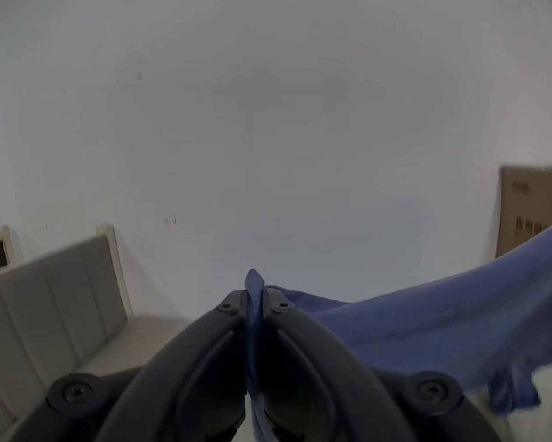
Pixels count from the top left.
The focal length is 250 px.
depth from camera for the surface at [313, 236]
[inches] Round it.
31 inches.
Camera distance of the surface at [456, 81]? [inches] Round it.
26 inches.
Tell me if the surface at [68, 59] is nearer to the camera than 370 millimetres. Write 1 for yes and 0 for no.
0
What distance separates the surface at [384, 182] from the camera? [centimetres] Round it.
74 centimetres.
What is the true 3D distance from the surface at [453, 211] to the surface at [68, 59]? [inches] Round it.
67 inches.
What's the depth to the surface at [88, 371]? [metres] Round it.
0.52 metres.
